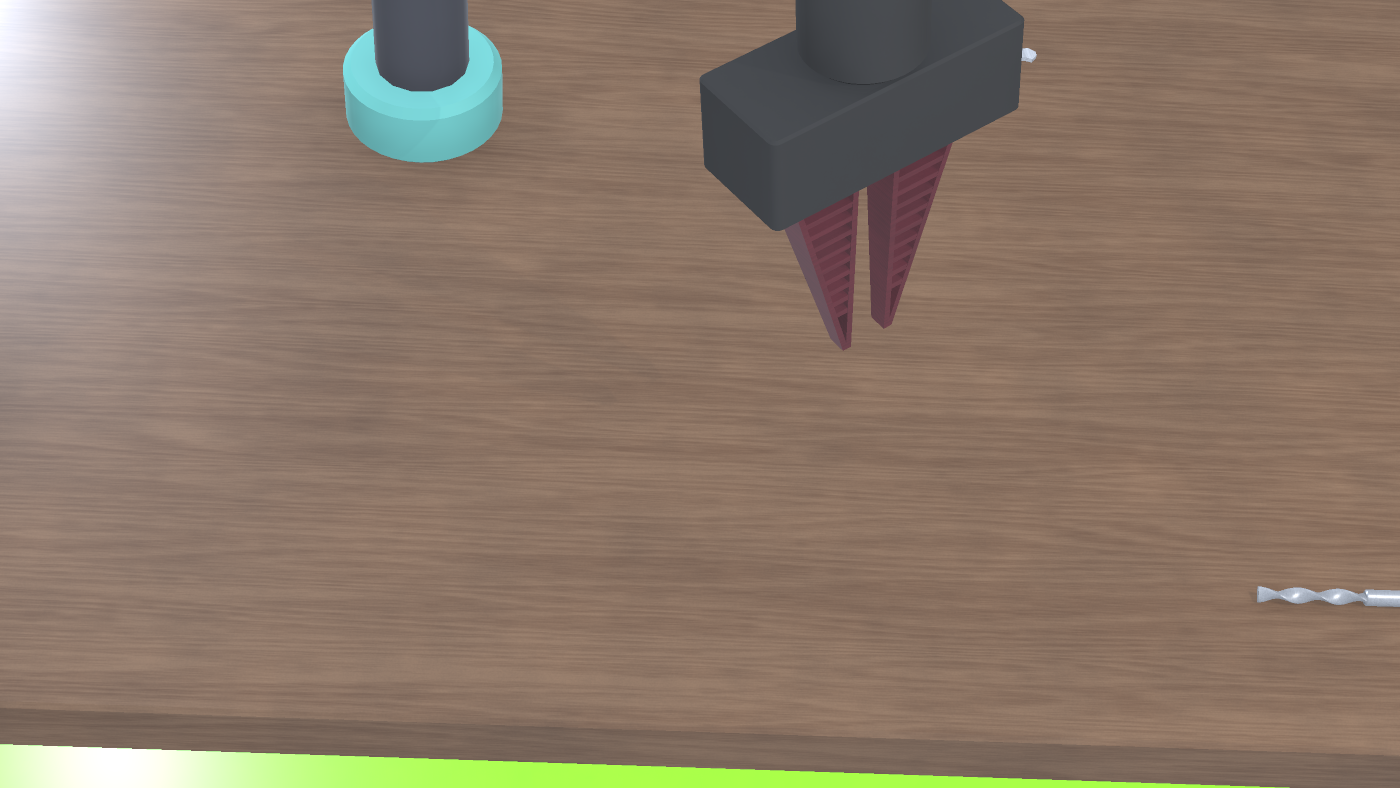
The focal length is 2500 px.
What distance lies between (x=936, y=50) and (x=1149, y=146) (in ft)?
1.185

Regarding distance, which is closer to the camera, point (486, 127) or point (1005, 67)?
point (1005, 67)

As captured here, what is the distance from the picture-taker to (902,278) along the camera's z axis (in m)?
1.016

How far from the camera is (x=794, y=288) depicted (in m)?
1.173

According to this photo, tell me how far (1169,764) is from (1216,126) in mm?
382

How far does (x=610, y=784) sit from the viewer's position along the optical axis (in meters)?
1.713

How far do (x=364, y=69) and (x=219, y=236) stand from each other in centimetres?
10.9

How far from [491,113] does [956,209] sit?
0.231m

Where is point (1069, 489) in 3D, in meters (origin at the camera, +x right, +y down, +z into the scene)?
(0.162, 0.042, 1.098)

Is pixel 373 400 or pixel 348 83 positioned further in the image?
pixel 348 83

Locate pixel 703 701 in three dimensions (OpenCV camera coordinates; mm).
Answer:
(1, 125, 1014)

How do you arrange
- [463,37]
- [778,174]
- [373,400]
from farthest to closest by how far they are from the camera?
[463,37]
[373,400]
[778,174]

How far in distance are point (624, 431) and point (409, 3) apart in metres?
0.228

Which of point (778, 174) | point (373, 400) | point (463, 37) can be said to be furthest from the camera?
point (463, 37)

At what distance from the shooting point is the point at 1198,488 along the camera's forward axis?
1.102 metres

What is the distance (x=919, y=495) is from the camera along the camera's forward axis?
3.583 feet

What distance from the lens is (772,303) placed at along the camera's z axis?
116.6cm

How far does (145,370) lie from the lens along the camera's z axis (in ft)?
3.672

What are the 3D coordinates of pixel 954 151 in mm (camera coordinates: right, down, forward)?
(126, -121, 1242)

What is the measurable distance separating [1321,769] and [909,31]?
1.181 ft

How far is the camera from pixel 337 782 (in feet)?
5.589

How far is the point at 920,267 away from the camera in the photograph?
1.186 m
